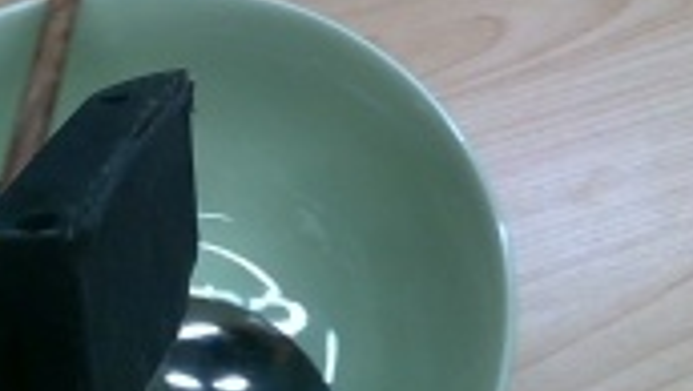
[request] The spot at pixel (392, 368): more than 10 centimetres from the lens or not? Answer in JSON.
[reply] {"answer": true}
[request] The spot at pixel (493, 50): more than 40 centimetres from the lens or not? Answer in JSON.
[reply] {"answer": false}
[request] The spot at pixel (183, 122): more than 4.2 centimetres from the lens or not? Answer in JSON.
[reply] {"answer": true}
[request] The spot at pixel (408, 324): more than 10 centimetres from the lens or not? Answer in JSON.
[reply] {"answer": true}
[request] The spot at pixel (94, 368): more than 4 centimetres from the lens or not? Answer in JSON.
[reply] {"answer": true}
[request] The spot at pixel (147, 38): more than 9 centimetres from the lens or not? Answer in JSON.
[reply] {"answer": true}
